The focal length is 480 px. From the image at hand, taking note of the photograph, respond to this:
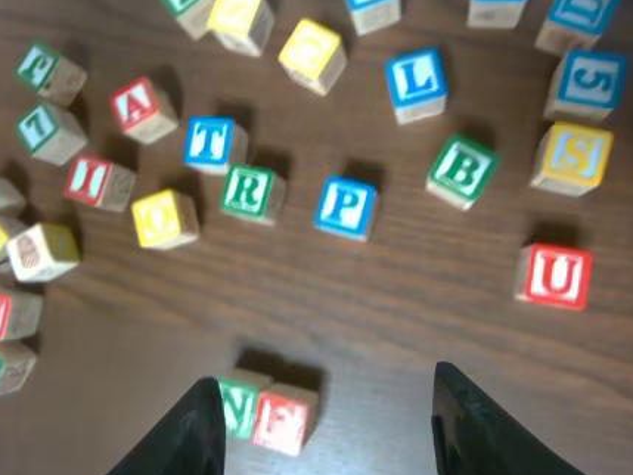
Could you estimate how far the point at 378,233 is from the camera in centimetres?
30.4

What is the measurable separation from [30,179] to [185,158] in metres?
0.15

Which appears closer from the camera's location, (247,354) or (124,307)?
(247,354)

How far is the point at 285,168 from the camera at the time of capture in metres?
0.32

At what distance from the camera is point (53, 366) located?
0.35 metres

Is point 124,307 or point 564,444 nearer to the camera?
point 564,444

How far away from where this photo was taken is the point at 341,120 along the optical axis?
31.7 centimetres

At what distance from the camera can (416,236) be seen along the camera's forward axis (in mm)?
299

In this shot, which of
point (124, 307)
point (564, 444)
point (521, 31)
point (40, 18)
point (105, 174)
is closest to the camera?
point (564, 444)

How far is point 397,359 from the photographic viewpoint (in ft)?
0.97

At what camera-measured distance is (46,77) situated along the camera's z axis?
33.6 centimetres

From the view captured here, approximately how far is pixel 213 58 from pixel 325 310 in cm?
19.6

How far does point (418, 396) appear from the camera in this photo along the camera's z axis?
290 millimetres

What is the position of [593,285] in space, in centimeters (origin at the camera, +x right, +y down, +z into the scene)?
(16.0, 2.8, 27.4)

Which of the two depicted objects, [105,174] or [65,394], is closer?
[105,174]

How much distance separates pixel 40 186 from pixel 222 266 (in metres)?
0.16

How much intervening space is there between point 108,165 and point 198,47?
108 mm

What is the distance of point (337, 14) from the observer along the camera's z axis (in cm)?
32.5

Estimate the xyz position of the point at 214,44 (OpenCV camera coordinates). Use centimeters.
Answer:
(-7.3, -13.9, 34.3)

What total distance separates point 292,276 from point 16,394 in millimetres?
230

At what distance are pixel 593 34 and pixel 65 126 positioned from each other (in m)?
0.34

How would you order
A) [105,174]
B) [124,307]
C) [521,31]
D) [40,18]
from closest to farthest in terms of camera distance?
[521,31] → [105,174] → [124,307] → [40,18]

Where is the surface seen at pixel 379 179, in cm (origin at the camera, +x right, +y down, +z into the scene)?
(4.1, -3.7, 30.8)
